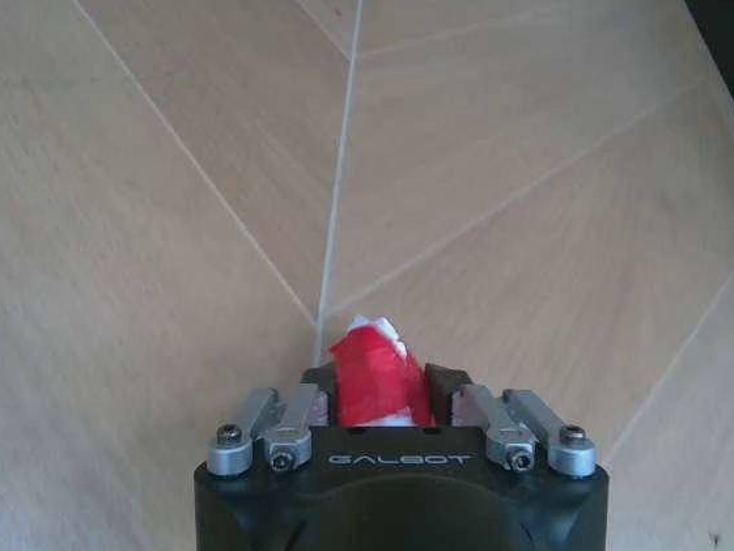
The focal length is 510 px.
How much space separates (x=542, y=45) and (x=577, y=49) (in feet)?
0.132

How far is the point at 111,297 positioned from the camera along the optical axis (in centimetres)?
19.2

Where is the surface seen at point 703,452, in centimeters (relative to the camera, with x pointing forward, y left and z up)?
(28.4, -18.5, -9.7)

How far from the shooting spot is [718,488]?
277 millimetres

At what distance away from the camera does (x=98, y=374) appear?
0.180 metres

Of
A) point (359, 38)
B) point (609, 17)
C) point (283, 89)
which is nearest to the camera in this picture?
point (283, 89)

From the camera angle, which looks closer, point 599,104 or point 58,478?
point 58,478

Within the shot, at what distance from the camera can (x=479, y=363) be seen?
24.6 centimetres

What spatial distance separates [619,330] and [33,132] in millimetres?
309

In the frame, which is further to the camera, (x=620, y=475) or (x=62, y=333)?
(x=620, y=475)

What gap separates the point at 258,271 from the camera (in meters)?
0.223

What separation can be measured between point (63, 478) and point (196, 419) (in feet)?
0.147

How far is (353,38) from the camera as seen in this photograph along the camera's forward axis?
31.2 centimetres

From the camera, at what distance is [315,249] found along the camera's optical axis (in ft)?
0.785

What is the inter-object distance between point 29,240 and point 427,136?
0.209 m

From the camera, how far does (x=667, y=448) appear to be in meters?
0.274

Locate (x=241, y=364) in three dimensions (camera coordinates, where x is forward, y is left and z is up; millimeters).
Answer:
(204, 50, -35)

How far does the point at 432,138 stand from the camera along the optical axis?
30.2 cm

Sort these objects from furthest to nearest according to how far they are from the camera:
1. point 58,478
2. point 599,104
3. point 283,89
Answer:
1. point 599,104
2. point 283,89
3. point 58,478

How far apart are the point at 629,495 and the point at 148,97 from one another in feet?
0.984

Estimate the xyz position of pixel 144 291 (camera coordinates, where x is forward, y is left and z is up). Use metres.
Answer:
(0.198, 0.087, -0.006)

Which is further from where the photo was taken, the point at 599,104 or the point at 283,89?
the point at 599,104

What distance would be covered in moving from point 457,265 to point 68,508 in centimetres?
19.5
